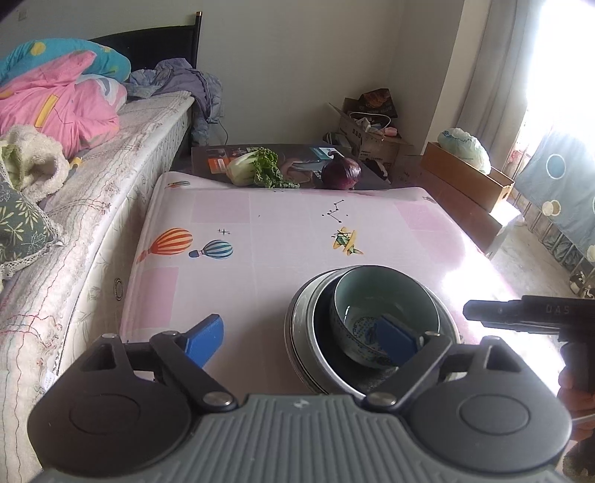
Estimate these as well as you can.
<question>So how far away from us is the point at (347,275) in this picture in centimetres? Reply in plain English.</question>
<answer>The z-distance from the camera to the point at (347,275) is 28.8 cm.</answer>
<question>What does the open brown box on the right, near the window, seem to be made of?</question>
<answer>It seems to be made of cardboard.</answer>
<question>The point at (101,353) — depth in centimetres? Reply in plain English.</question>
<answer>Measured from the camera, the point at (101,353) is 7.4 cm away.</answer>
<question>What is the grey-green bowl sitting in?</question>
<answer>A round, metal-rimmed dish</answer>
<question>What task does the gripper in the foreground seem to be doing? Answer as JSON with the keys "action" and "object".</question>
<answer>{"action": "picking up or putting down", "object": "grey-green bowl"}</answer>
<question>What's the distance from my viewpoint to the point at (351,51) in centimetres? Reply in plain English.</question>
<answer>The depth at the point at (351,51) is 149.2 cm.</answer>
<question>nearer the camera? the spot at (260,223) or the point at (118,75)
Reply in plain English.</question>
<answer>Comparing the spot at (260,223) with the point at (118,75), the nearer to the camera is the spot at (260,223).</answer>
